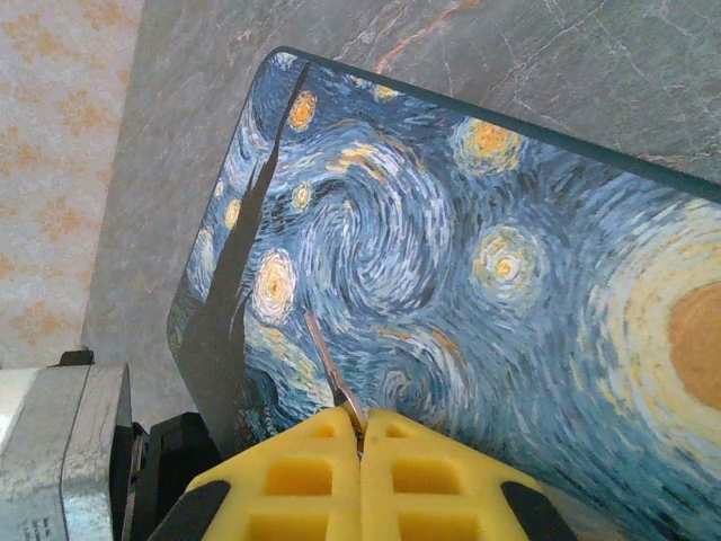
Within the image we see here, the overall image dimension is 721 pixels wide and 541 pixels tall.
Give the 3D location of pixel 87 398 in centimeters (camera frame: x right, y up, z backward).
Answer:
(-7.2, -3.4, -11.3)

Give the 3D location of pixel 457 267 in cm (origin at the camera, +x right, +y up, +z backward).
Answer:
(1.9, 0.0, -9.1)

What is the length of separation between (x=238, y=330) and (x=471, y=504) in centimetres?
10.2

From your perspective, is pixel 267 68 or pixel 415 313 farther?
pixel 267 68

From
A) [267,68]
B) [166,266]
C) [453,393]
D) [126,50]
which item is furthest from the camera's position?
[126,50]

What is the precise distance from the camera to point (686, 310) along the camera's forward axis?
0.06 meters

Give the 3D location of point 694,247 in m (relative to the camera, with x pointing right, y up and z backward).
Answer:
(0.048, 0.003, -0.064)

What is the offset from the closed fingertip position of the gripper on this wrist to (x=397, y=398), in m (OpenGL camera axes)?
(0.007, 0.006, -0.004)

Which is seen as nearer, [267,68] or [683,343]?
[683,343]

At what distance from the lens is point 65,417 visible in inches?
4.22

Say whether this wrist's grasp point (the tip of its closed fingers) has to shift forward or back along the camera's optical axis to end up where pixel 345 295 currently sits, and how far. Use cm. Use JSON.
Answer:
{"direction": "forward", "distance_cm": 1.9}

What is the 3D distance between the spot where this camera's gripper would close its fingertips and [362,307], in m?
0.03

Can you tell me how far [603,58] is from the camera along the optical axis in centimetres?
14.9

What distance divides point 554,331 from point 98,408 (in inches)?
4.32

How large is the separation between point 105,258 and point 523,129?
548mm

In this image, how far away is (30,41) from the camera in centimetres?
53.4

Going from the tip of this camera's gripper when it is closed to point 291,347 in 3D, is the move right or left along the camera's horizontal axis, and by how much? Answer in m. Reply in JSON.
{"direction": "left", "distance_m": 0.021}

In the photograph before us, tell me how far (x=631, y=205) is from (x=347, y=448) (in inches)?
2.41

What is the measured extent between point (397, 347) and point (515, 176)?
0.145ft

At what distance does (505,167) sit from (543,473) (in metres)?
0.06

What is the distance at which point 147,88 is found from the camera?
49.1 centimetres

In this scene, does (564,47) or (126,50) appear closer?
(564,47)

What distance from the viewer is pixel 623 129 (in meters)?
0.14

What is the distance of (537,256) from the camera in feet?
0.26

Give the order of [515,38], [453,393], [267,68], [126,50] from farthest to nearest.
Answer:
[126,50], [515,38], [267,68], [453,393]

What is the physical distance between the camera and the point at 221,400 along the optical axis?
0.486 ft

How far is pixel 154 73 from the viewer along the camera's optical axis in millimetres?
478
